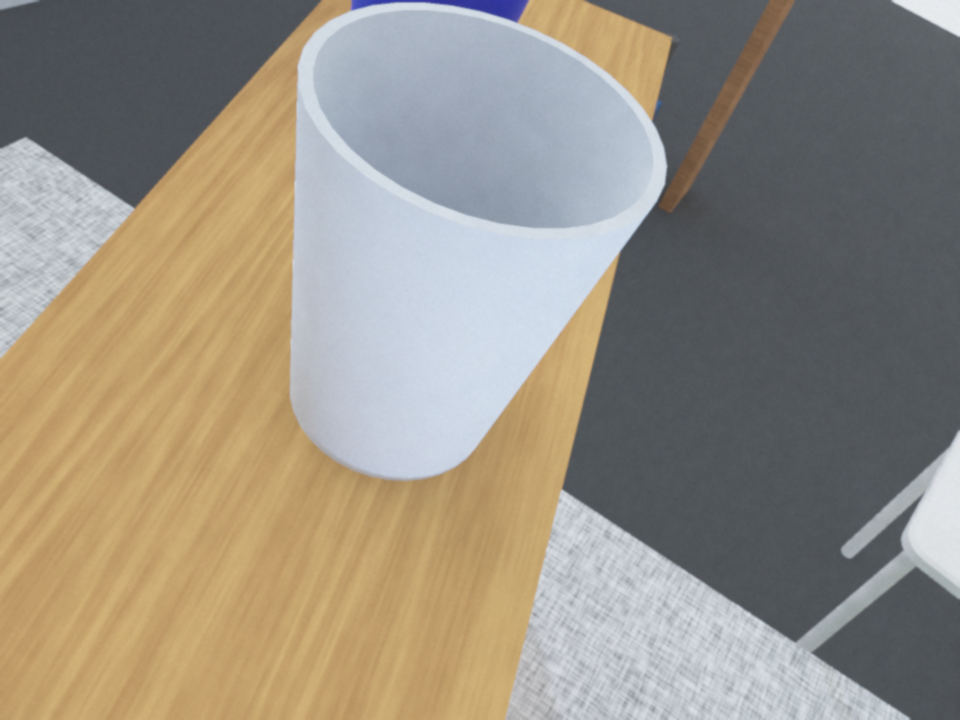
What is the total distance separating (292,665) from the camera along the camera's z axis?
0.717 feet

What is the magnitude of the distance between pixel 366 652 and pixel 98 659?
59 mm

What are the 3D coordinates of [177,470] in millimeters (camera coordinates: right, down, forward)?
(-76, 28, 243)

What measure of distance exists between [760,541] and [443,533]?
1881mm

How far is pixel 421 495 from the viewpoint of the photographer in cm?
25.9

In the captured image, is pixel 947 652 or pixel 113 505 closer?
pixel 113 505

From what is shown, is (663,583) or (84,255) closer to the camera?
(663,583)

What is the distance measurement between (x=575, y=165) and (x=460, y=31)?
0.043 metres

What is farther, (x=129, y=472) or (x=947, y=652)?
(x=947, y=652)

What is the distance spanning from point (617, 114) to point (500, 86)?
3.3cm

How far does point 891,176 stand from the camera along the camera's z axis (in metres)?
3.226

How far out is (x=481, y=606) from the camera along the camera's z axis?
0.242 metres

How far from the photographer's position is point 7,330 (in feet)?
2.750

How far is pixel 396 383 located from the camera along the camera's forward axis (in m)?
0.223

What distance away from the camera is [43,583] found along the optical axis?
215mm

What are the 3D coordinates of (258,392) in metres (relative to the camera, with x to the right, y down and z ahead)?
(-0.061, 0.009, 0.266)

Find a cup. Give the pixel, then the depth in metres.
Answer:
[423, 274], 0.192 metres

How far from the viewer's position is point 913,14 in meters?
4.287
